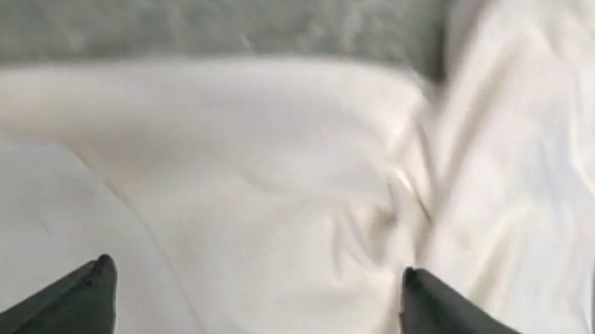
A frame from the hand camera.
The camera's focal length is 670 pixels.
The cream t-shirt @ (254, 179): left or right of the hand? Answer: Left
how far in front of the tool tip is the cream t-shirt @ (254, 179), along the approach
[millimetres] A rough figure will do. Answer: 138 mm
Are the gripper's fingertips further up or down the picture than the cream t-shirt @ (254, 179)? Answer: Down
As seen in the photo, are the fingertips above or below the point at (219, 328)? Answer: Above
